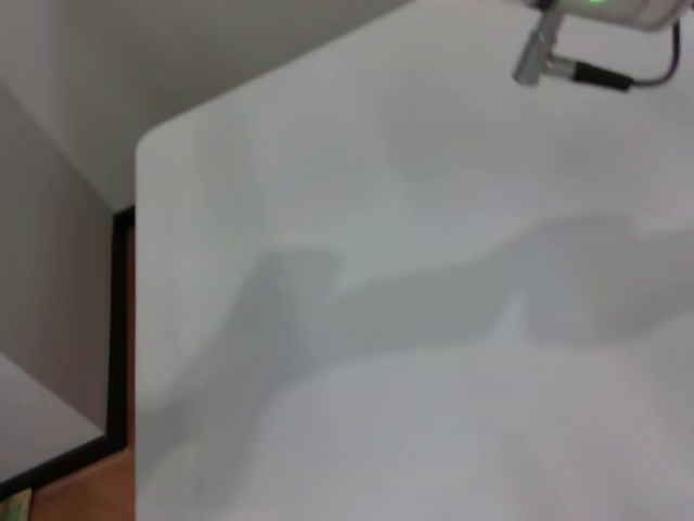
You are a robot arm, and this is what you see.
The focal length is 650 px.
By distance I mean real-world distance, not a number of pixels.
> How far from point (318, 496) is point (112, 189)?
It comes to 1549 millimeters.
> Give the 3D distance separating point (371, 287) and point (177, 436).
Just about 156 millimeters.
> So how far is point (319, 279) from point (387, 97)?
approx 201 millimeters
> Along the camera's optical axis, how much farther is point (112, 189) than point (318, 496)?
Point (112, 189) sits 1384 millimeters further back.
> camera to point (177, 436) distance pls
Looks like 419 millimeters.
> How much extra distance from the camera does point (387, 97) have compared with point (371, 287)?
Point (387, 97) sits 138 millimeters further back.
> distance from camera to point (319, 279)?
It's about 460 millimeters away.
